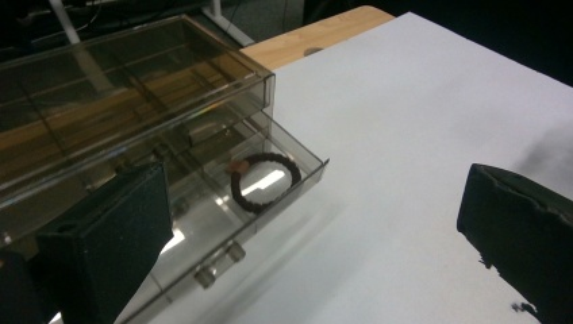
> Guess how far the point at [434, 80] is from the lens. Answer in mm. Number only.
437
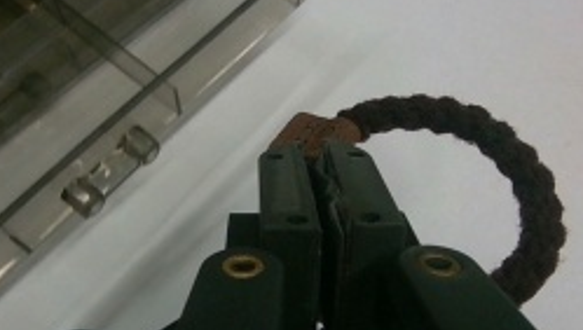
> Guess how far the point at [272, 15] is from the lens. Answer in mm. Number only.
207
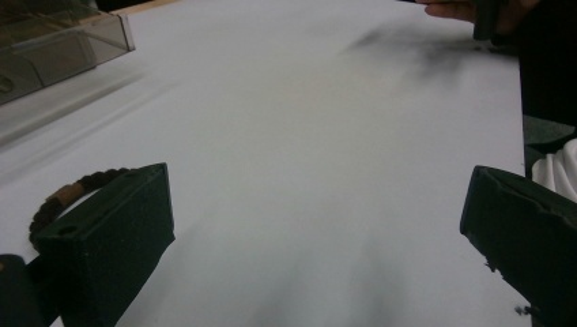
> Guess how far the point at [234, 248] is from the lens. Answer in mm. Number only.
155
